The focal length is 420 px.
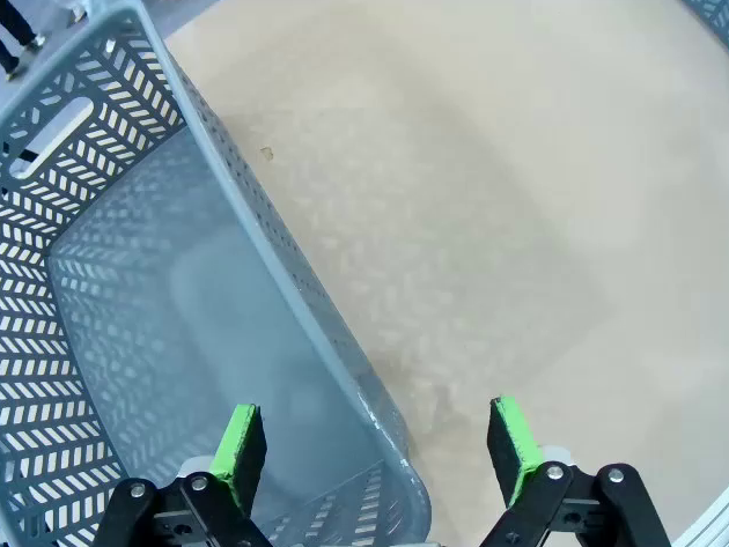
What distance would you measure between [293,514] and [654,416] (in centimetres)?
24.1

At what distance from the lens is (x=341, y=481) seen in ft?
0.76

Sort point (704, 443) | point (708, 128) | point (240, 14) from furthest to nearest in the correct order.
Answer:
point (240, 14) > point (708, 128) > point (704, 443)

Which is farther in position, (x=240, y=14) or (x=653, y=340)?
(x=240, y=14)

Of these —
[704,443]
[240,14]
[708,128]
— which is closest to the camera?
[704,443]

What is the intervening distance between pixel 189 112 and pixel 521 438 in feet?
0.54

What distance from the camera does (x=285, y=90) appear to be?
29.0cm

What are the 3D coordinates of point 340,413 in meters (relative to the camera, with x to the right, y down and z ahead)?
(-0.014, 0.083, 0.239)

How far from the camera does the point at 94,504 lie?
0.675 feet

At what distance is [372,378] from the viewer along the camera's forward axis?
0.724 ft

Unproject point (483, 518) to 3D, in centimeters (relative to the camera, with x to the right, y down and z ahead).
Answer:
(7.3, 15.1, 22.0)

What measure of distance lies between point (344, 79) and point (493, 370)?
22.5cm

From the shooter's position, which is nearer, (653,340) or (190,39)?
(653,340)

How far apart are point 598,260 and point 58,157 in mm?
375

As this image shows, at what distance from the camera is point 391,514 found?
0.14m

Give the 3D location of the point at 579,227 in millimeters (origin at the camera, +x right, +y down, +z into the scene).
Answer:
(137, -30, 243)

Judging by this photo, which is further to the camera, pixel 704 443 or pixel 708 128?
pixel 708 128

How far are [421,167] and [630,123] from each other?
163 mm

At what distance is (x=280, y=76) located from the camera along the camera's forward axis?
29.3cm

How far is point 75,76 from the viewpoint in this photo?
196 millimetres

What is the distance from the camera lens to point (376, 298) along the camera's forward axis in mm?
253

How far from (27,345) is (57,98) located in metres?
0.17

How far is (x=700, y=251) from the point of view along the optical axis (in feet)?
0.74
